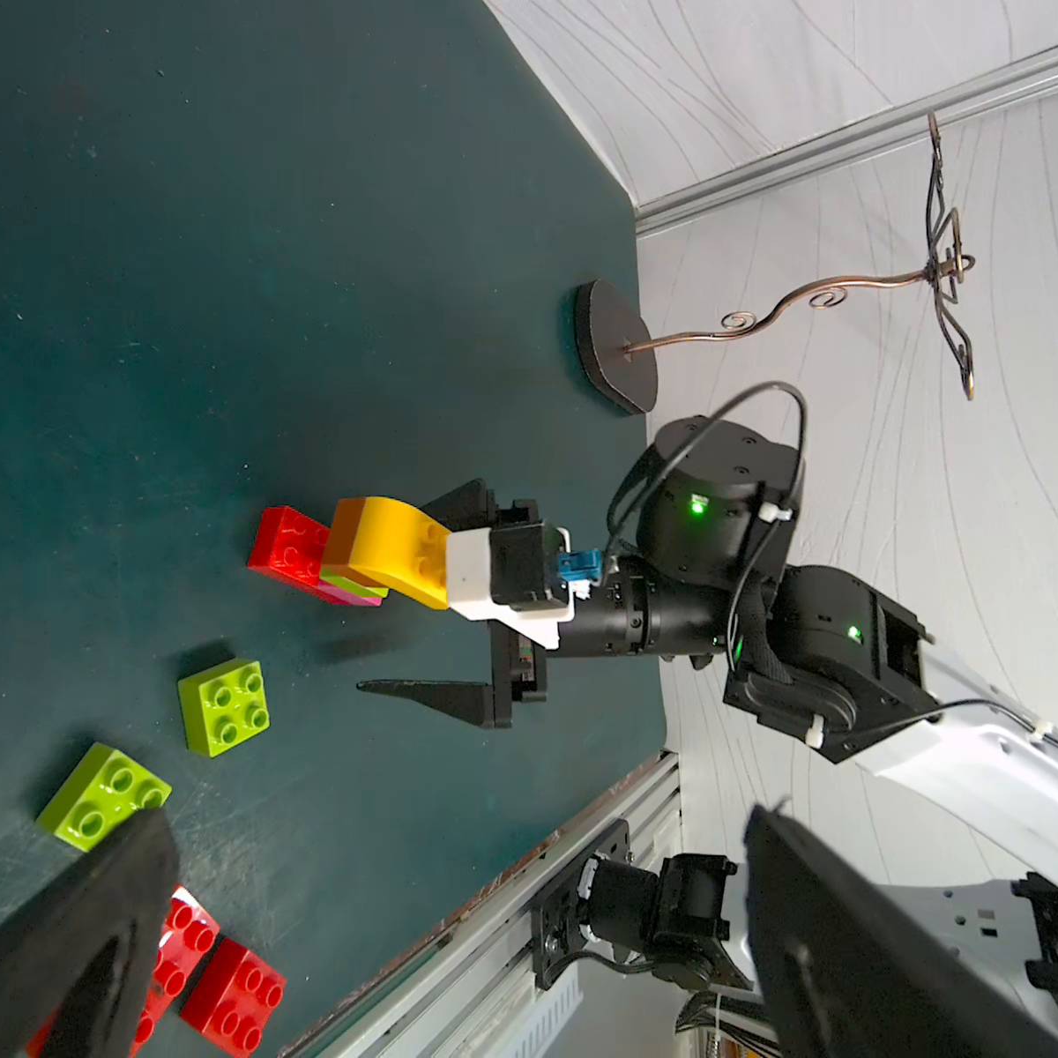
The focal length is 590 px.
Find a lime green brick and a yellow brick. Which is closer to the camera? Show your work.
Lime green brick: at (107, 787), depth: about 22.7 cm
Yellow brick: at (383, 541), depth: about 25.8 cm
Depths: 22.7 < 25.8
Closer: lime green brick
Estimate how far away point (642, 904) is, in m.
0.506
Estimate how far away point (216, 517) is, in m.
0.290
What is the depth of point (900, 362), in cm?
69.3
